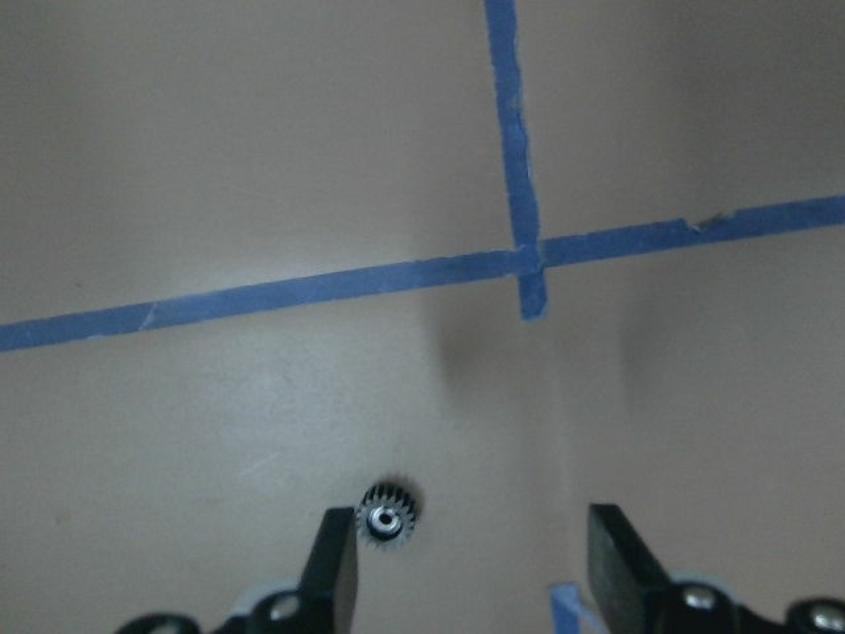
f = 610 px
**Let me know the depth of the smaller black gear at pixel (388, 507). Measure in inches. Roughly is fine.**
9 in

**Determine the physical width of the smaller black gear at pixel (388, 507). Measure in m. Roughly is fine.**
0.02 m

